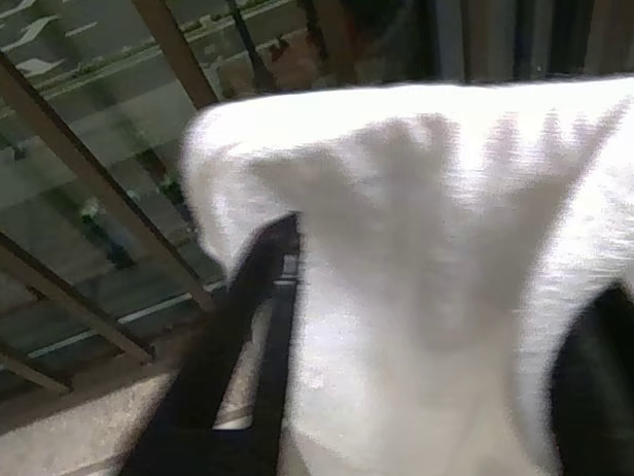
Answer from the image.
quick check: the surface at (10, 398) or the surface at (183, 243) closer to cam? the surface at (183, 243)
Tell me: the surface at (118, 392) or the surface at (2, 314), which is nearer the camera? the surface at (2, 314)
Where along the depth axis is the surface at (136, 401), counting from the camera? 0.995 m
